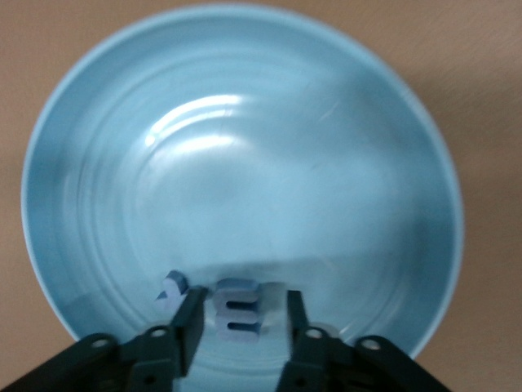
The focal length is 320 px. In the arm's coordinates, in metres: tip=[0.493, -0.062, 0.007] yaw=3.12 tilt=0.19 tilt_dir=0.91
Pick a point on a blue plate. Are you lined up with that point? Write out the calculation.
Blue plate: pixel (225, 140)
Where the gripper would land: (244, 316)
Error right in the picture ≈ -0.007 m
Error up in the picture ≈ 0.091 m
Picture right, in the arm's axes = (cos(yaw), sin(yaw)) = (cos(3.12), sin(3.12)) = (-1.000, 0.022)
Picture up, in the arm's axes = (-sin(yaw), cos(yaw)) = (-0.022, -1.000)
Move = error right · picture right + error up · picture up = -0.007 · (-1.000, 0.022) + 0.091 · (-0.022, -1.000) = (0.005, -0.091) m
Target = tip + move = (0.493, -0.062) + (0.005, -0.091) = (0.498, -0.153) m
Distance to move = √(0.005² + (-0.091)²) = 0.091 m
Lined up (within 0.02 m)? 0.091 ≥ 0.02, so no
